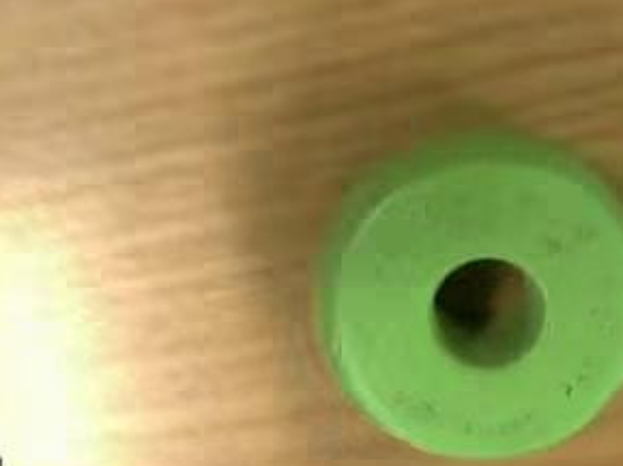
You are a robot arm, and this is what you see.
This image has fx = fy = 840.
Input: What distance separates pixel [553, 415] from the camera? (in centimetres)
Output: 13.1 centimeters
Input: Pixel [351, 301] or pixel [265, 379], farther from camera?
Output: Pixel [265, 379]
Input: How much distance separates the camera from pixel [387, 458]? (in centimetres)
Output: 15.7 centimeters
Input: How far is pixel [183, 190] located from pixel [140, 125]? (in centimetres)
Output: 1.3 centimeters
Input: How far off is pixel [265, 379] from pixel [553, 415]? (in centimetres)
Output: 5.2 centimeters
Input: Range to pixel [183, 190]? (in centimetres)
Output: 14.8 centimeters
